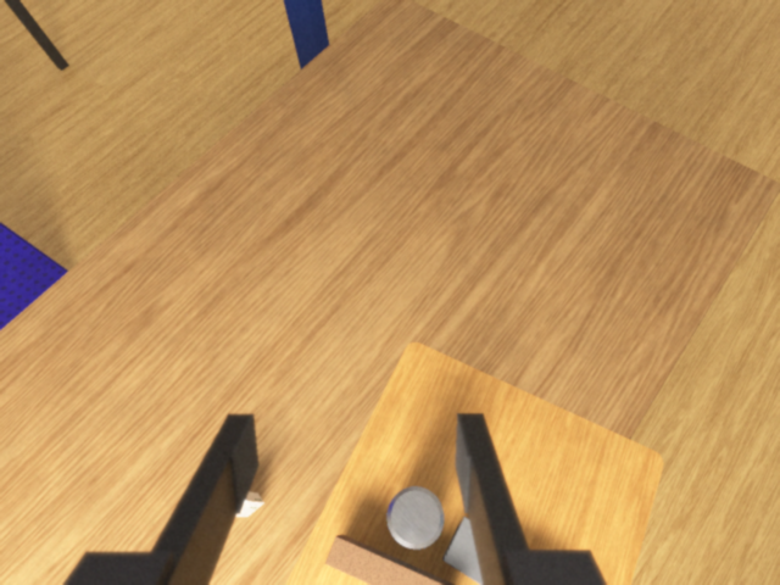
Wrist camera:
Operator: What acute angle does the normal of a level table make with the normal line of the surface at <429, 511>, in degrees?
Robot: 0°
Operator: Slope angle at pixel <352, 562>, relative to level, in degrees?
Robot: 0°
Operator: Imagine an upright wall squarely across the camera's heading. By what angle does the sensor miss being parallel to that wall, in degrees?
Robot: 66°
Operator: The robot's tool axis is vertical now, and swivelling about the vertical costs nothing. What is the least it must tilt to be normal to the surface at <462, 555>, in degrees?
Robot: 0°
